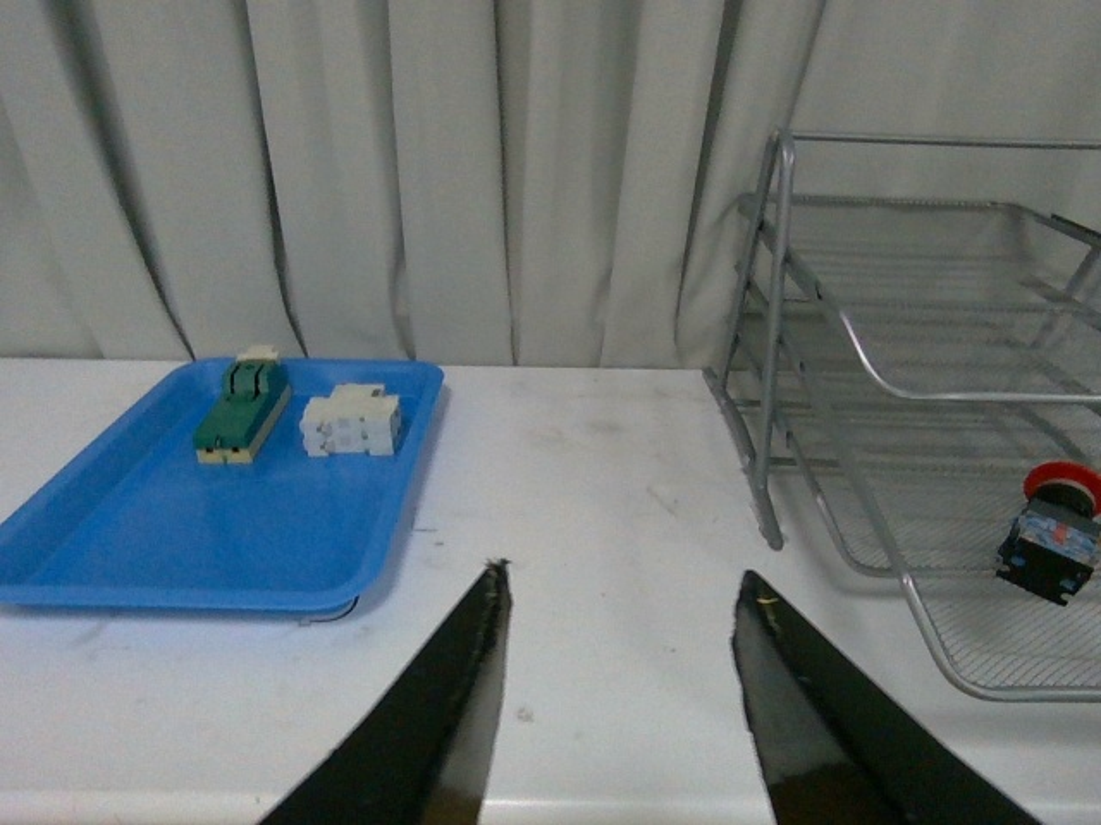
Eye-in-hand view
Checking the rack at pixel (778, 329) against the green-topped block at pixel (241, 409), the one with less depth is the rack.
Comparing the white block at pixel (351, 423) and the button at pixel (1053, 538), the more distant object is the white block.
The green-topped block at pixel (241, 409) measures 6 centimeters across.
